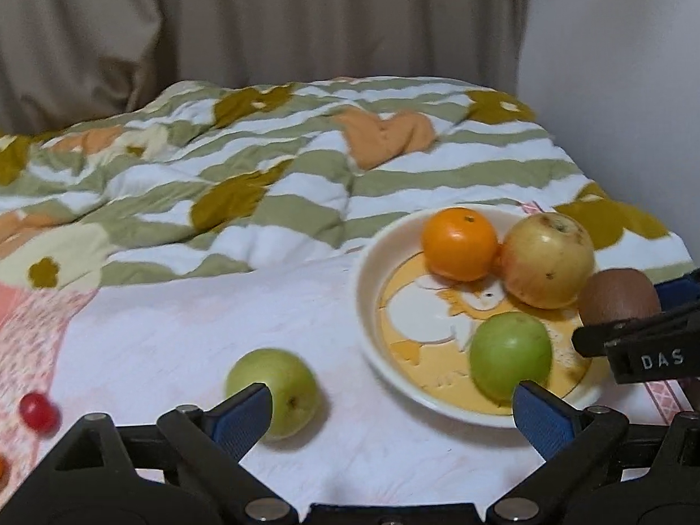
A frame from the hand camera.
**Someone faces the lens and wants the green apple at (290, 381). Starting from the orange fruit at (459, 243), which way should they reach, their left or right?**
right

**Which sideways nudge to the green apple at (290, 381) is the risky one with the orange fruit at (459, 243) nearby, left or right from the camera's view?**
right

